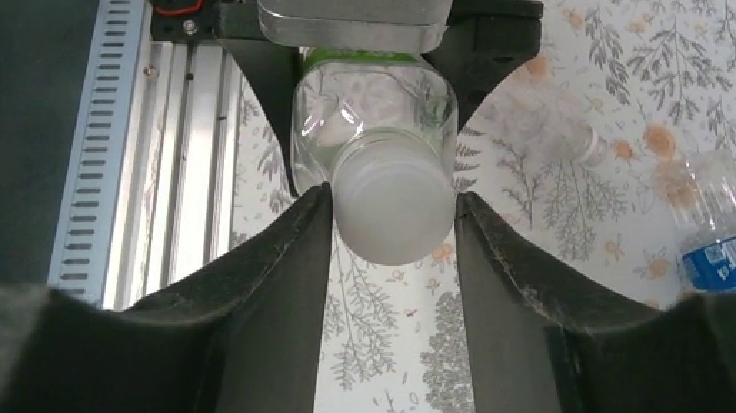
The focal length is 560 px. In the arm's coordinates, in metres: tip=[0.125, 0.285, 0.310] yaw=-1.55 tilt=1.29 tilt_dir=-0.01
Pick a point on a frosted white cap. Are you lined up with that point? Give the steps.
Frosted white cap: at (390, 205)
Spot straight below the gripper: (393, 202)
Gap right in the picture: about -0.001 m
Gap up in the picture: about -0.001 m
Picture right, in the arm's axes = (cos(yaw), sin(yaw)) = (cos(-1.55), sin(-1.55)) = (0.021, -1.000)
Picture up, in the arm's axes = (-sin(yaw), cos(yaw)) = (1.000, 0.021)
Move = gap right * picture right + gap up * picture up = -0.001 * (0.021, -1.000) + (-0.001) * (1.000, 0.021) = (-0.001, 0.001) m
Goal = tip + move = (0.125, 0.285) + (-0.001, 0.001) = (0.124, 0.286) m
Distance to move = sqrt((-0.001)^2 + 0.001^2) = 0.001 m
Lined up (within 0.02 m)? 0.001 < 0.02, so yes
